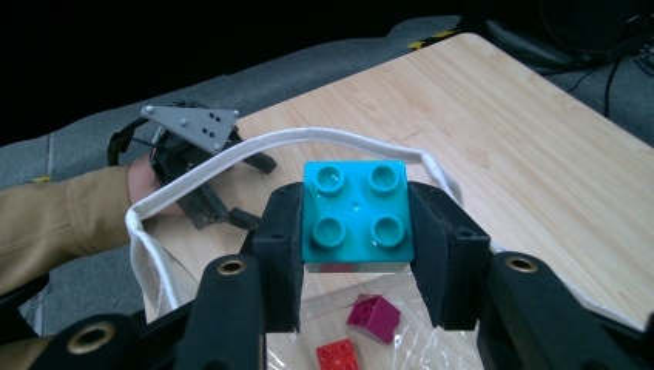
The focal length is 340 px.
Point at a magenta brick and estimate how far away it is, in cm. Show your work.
Pixel: (374, 319)
Edge pixels: (353, 306), (395, 327)
Size in the image = √((395 − 353)² + (327 − 306)²) = 47 px
Actual size ≈ 4.1 cm
Depth = focal length × actual size / size in the image = 340 × 4.1 / 47 = 29.7 cm
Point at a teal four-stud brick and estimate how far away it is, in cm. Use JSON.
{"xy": [357, 239], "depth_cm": 9.6}
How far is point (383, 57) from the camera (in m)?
1.49
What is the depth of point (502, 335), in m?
0.07
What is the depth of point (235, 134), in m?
0.40
